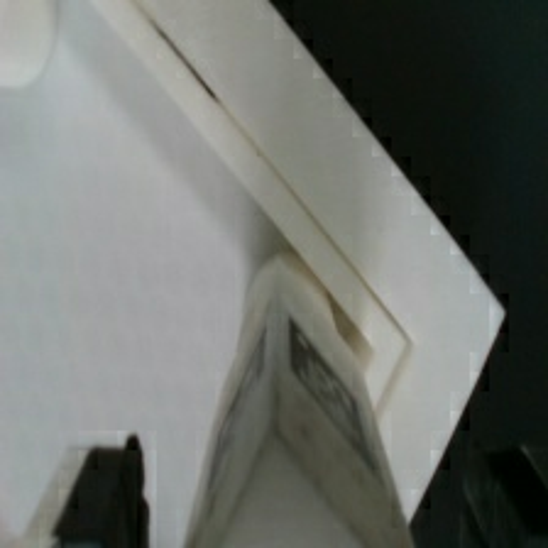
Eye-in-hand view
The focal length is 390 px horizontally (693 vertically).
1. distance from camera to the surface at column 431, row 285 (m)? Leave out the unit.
0.118
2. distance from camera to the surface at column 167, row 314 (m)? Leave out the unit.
0.145
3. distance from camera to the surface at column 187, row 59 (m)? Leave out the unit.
0.111
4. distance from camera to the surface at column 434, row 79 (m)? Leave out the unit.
0.136
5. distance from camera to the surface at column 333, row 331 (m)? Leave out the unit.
0.117
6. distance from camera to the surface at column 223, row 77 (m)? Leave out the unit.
0.111
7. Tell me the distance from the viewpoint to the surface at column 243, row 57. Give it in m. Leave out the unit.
0.110
